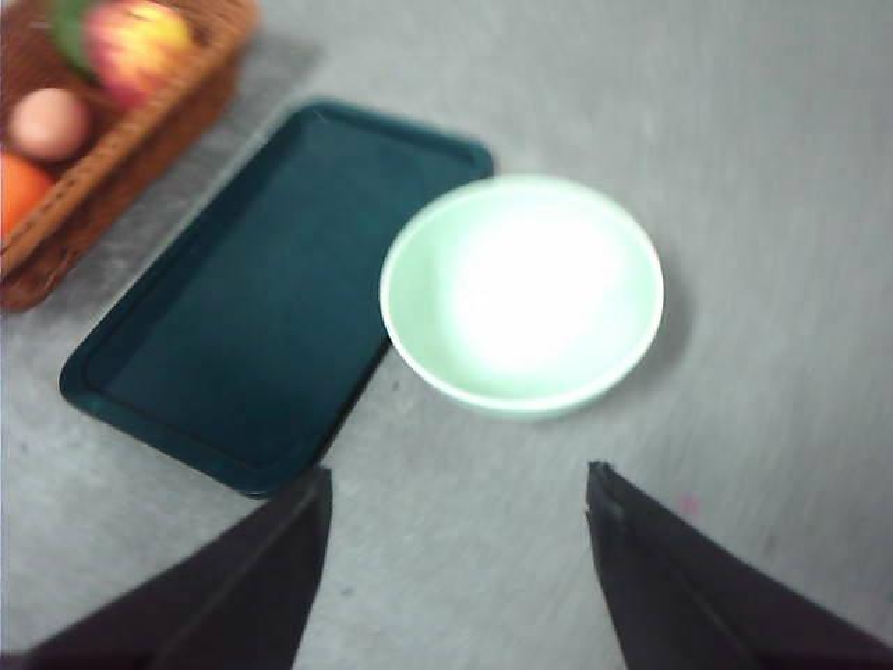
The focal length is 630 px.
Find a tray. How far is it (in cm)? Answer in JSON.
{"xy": [233, 359], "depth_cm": 35.9}
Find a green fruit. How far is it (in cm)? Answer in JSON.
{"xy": [70, 42], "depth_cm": 44.8}
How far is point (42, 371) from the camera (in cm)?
37.1
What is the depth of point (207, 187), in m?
0.435
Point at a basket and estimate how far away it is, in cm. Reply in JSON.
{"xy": [141, 140], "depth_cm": 38.8}
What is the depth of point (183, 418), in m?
0.342
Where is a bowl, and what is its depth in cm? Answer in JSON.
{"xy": [522, 285], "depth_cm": 37.5}
